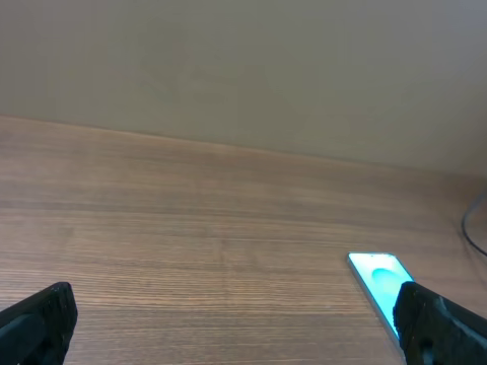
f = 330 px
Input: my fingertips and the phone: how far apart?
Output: About 35 cm.
